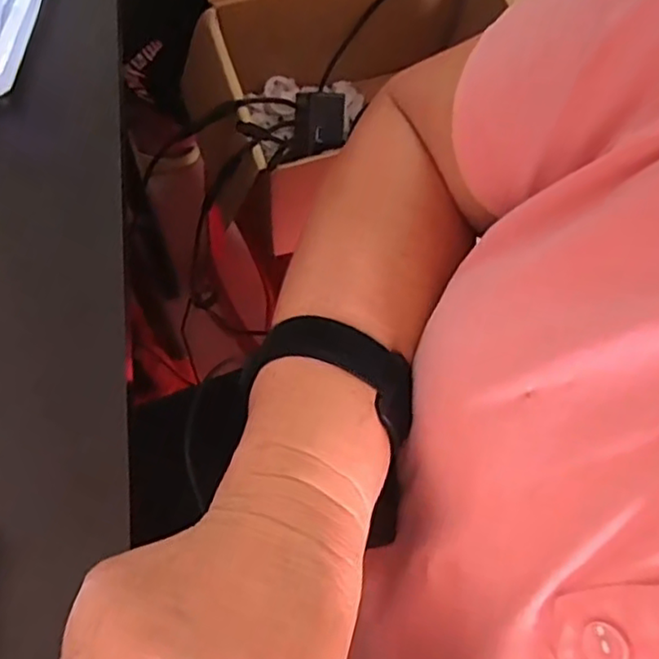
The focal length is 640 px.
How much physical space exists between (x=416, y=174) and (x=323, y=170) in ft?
0.793

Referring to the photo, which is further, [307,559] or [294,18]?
[294,18]

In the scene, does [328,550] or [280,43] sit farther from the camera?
[280,43]

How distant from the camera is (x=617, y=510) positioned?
19.6cm

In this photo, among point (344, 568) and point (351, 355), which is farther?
point (351, 355)

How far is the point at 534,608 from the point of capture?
21.1cm

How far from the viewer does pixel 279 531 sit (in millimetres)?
216

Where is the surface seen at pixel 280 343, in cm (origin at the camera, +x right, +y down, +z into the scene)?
(-2.2, 0.6, 27.5)

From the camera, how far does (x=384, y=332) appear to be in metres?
0.278

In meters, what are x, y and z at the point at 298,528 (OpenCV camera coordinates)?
(-0.011, 0.067, 0.219)

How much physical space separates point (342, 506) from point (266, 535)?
0.032 meters

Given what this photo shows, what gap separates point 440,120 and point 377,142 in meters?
0.031

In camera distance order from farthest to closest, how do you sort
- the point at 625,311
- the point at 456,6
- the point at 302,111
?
the point at 456,6
the point at 302,111
the point at 625,311

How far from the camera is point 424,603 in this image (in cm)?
25.1

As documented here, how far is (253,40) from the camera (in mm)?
660

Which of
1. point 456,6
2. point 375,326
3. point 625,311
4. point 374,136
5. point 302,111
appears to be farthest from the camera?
point 456,6

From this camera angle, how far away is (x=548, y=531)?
0.210 m

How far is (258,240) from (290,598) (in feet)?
1.816

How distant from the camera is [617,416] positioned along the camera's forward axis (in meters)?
0.200

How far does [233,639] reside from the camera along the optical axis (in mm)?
177

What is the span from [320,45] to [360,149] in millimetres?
429

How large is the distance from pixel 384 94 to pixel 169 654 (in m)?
0.275

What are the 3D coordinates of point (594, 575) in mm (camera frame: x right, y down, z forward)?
(76, 72, 200)
